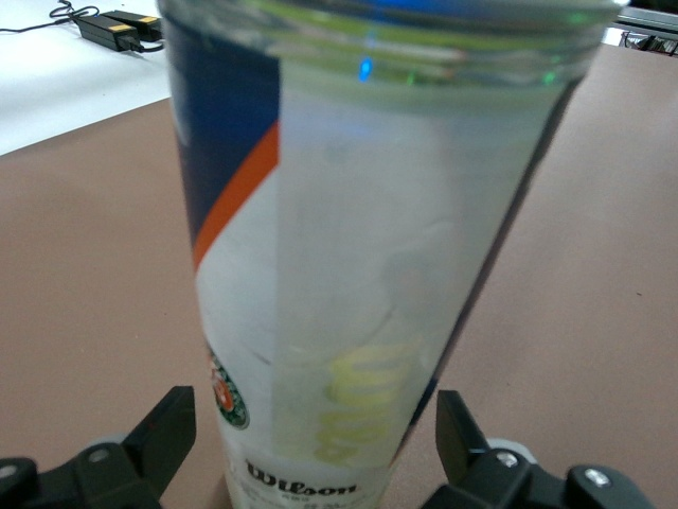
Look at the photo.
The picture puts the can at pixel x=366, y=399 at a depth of 4.2 inches.
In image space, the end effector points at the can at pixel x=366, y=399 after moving up.
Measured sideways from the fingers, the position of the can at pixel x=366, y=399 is 0.7 inches right.
